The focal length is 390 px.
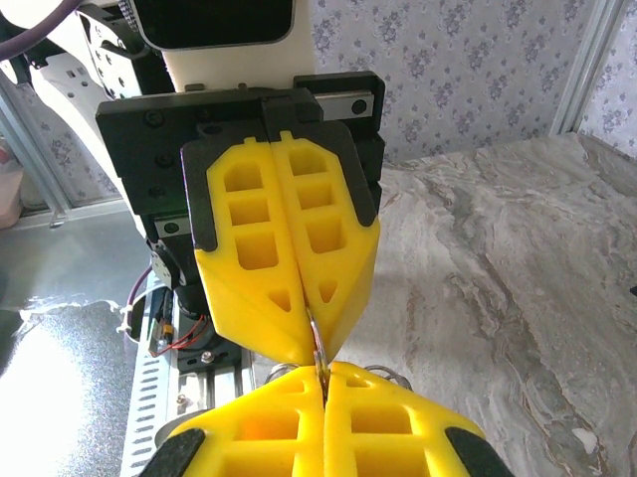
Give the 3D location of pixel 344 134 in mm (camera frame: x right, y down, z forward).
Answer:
(8, -33, 124)

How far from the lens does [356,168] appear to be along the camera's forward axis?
11.8cm

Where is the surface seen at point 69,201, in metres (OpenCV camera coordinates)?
(-0.449, -0.068, 0.690)

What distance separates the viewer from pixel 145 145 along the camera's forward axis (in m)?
0.129

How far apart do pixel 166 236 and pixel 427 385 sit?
1.095 ft

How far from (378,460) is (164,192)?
0.389ft

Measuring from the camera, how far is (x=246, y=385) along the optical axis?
0.416 metres

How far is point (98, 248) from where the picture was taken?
23.66 inches

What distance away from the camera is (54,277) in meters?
0.555

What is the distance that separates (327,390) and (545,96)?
92.3cm

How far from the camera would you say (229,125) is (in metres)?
0.128

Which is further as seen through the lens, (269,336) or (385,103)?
(385,103)

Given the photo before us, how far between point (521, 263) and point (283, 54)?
0.492 metres

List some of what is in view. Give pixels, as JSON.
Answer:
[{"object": "keyring", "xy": [318, 343]}]

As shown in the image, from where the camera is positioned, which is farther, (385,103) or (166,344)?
(385,103)

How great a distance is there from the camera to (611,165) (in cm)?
69.4

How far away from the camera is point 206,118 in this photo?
0.425 ft

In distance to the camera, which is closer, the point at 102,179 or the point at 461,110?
the point at 102,179
